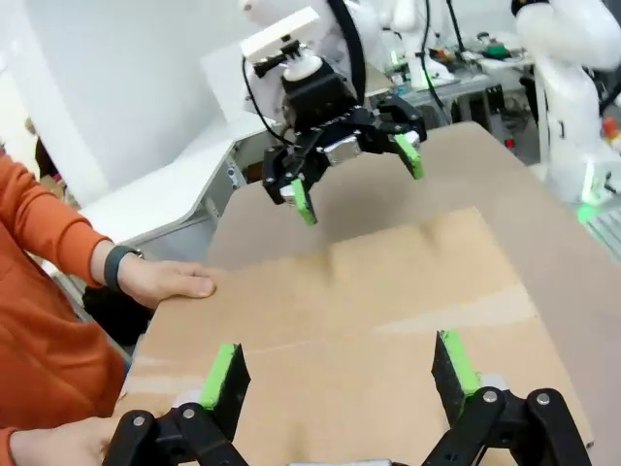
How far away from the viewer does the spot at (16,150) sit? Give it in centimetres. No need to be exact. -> 244 cm
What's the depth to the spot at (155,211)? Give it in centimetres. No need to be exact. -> 93 cm
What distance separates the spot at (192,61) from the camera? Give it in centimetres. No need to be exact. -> 230 cm
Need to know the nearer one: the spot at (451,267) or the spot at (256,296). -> The spot at (451,267)
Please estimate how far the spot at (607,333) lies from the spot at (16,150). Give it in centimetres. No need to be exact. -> 389 cm
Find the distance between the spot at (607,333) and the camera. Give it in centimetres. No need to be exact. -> 24 cm
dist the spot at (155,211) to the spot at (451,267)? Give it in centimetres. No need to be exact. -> 88 cm
